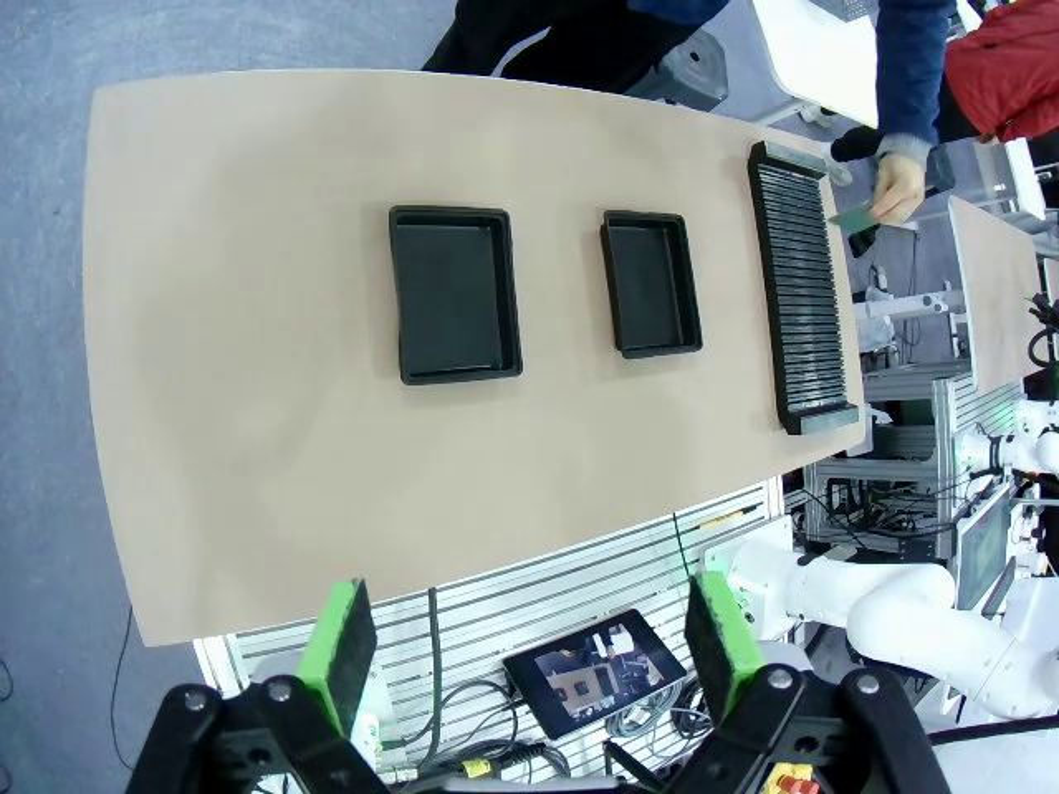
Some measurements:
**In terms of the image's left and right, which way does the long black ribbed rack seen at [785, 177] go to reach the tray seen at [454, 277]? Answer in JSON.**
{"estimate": "left"}

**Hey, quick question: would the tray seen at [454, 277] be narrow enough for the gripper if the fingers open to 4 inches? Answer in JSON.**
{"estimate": false}

